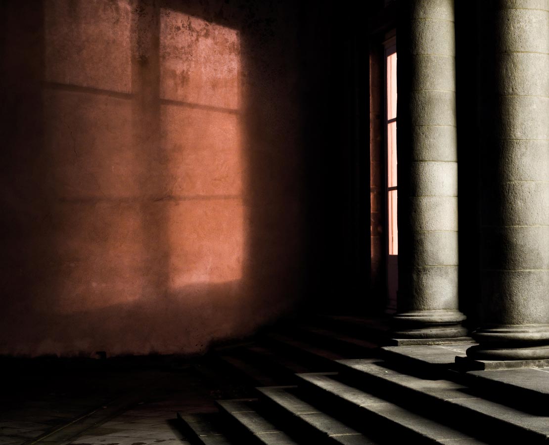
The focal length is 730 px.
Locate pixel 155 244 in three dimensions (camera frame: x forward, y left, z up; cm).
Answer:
(955, 157, -28)

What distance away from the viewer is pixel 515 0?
16.4 feet

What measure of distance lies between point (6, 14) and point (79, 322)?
4.01 meters

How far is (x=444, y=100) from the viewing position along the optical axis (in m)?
6.47

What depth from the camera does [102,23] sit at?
945 cm

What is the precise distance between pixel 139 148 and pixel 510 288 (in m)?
5.82

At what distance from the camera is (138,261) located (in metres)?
9.48

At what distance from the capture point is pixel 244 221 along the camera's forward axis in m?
9.88

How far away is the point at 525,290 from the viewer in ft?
16.2

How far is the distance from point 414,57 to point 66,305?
5.42 m

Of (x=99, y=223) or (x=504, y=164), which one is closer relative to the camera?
(x=504, y=164)

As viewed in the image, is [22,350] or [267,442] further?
[22,350]

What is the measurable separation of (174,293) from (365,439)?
214 inches

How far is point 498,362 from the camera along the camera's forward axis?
191 inches

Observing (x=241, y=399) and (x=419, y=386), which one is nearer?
(x=419, y=386)

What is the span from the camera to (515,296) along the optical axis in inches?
195

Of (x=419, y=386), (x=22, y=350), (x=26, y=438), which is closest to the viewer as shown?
(x=419, y=386)

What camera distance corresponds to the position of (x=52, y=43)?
9.30 meters

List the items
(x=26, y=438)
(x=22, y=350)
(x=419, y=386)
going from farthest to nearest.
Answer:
(x=22, y=350) → (x=26, y=438) → (x=419, y=386)

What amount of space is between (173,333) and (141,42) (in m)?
3.87

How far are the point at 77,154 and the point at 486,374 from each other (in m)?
6.32

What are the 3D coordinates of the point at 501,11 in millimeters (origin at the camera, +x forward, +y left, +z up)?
(5031, -1575, 1465)

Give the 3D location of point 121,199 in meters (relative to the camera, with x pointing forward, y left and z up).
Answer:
(9.42, 1.98, 0.30)
